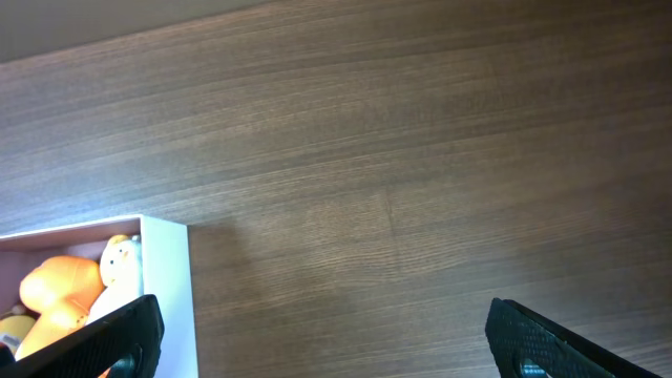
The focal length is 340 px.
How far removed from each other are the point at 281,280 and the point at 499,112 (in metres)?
0.33

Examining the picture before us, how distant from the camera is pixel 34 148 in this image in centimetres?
42.5

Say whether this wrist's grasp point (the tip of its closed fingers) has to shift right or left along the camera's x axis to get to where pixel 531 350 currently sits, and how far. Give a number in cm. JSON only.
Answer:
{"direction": "right", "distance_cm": 4.5}

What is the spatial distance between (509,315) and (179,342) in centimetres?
34.2

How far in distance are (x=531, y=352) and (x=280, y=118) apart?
38.3 cm

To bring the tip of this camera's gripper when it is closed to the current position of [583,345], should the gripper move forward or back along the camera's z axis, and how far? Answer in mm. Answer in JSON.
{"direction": "back", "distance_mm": 30}

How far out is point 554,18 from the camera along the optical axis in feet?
1.45

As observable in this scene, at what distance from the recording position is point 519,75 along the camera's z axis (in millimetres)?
425

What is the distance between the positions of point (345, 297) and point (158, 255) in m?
0.20

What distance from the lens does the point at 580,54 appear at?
16.89 inches

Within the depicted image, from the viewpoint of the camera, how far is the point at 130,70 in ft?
1.46

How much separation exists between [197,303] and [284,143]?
20.7cm

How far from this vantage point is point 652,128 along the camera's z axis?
0.40m

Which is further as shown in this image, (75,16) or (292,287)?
(75,16)

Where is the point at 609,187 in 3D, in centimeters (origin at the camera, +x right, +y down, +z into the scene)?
(31.9, 0.0, 38.9)

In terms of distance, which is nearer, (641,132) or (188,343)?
(188,343)

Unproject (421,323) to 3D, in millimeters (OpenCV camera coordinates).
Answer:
(95, 145, 362)

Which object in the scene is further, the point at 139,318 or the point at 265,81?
the point at 265,81

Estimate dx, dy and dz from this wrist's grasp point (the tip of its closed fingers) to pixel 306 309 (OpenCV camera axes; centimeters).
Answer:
(-2.9, 9.7, 27.5)

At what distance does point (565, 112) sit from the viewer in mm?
411

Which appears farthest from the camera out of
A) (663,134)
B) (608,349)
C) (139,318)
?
(663,134)

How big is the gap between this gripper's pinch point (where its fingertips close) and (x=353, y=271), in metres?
0.29

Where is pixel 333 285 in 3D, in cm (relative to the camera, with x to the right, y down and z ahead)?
(0.1, 10.7, 37.4)

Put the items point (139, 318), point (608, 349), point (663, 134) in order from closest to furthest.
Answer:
point (139, 318), point (608, 349), point (663, 134)

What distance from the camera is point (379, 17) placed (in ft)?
1.48

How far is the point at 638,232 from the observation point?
0.38m

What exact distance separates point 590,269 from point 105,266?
0.52m
